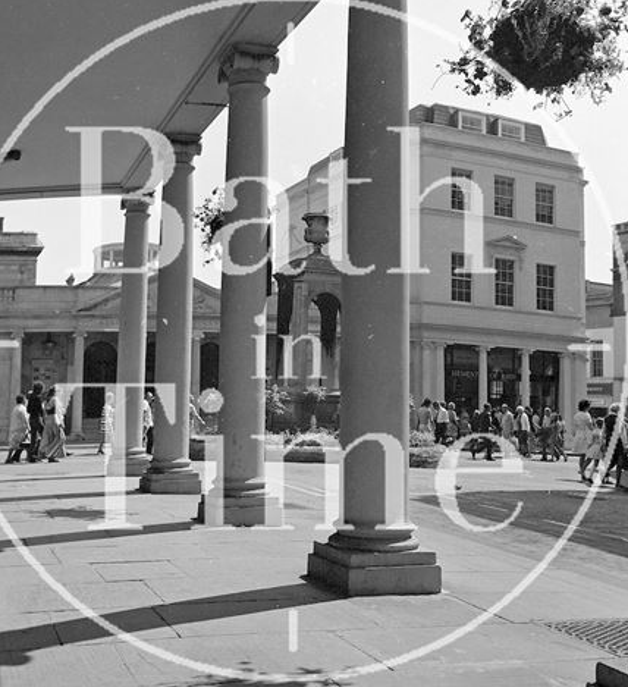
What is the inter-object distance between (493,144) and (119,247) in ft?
65.8

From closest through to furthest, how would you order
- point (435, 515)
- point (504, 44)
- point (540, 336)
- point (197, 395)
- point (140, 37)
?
point (504, 44), point (140, 37), point (435, 515), point (197, 395), point (540, 336)

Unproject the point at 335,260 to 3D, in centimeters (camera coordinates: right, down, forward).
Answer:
(75, -294, 2996)

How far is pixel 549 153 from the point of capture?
46436 millimetres

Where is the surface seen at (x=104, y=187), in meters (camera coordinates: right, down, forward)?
(-3.88, -2.89, 15.52)

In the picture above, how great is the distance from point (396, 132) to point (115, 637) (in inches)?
158

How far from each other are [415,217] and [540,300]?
9.40 m

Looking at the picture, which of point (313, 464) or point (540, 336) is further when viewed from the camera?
point (540, 336)

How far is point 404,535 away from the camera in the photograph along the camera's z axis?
619 centimetres

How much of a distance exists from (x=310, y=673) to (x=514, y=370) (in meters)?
42.1

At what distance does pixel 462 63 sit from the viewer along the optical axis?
4895mm

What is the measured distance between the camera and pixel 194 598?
589cm

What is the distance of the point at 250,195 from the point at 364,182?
3.12 metres

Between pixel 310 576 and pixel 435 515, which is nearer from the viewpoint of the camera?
pixel 310 576

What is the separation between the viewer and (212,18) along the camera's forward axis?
8927mm

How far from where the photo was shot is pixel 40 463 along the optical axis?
753 inches

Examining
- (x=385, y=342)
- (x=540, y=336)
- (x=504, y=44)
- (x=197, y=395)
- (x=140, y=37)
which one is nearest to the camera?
(x=504, y=44)

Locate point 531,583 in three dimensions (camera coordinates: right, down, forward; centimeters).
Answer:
(180, 199, 693)

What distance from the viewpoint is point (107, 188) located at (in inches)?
614

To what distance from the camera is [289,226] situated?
157ft

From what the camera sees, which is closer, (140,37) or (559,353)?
(140,37)

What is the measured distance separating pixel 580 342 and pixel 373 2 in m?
43.2

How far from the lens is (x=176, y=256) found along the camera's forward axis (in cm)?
1198
